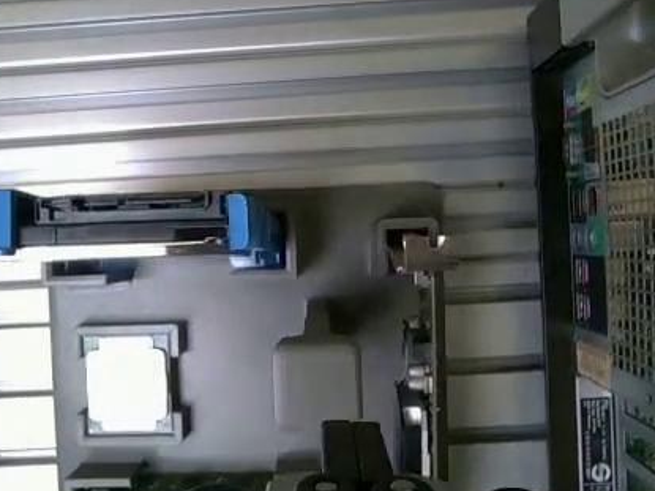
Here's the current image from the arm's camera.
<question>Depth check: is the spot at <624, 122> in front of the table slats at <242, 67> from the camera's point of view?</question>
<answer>yes</answer>
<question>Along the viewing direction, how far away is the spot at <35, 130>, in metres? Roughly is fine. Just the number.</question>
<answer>0.34</answer>
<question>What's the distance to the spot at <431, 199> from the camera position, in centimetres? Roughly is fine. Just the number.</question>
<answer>34</answer>
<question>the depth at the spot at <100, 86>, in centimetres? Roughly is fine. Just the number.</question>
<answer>34</answer>
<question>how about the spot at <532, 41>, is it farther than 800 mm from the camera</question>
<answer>no</answer>
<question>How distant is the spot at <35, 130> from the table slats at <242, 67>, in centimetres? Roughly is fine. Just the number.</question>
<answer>12</answer>
